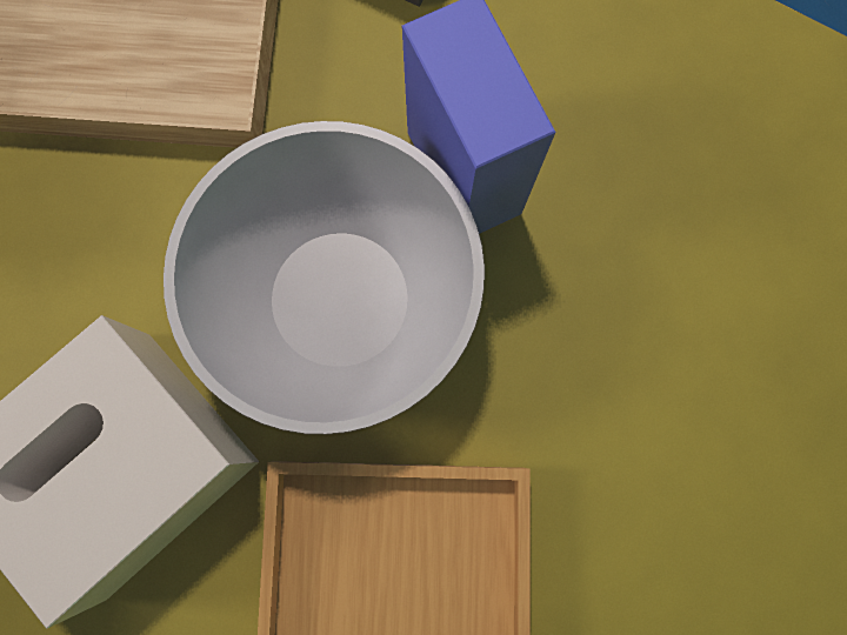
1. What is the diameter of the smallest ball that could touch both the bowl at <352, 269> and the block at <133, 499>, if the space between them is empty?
0.6 inches
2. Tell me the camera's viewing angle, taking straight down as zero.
10 deg
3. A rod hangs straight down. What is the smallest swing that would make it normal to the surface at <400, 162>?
80 deg
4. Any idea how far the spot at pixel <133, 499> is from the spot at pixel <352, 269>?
6.3 inches
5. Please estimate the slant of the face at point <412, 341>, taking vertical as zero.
40 deg
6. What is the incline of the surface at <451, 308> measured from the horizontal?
64 deg
